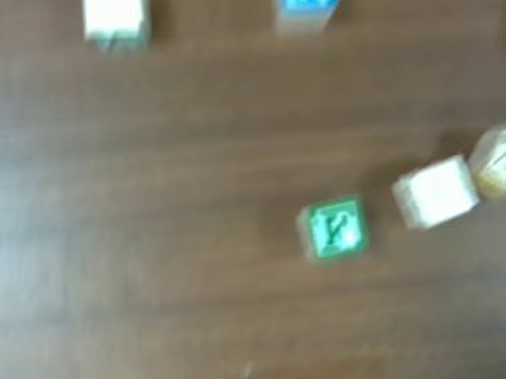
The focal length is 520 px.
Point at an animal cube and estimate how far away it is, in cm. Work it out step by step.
Position in the image: (436, 195)
Edges: (426, 168), (446, 219)
Size in pixels = √((446 − 426)² + (219 − 168)²) = 55 px
True size ≈ 3.1 cm
Depth = focal length × true size ÷ size in pixels = 520 × 3.1 ÷ 55 = 29.3 cm
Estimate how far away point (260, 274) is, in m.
0.320
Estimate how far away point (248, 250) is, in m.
0.319
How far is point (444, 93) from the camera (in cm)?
32.5
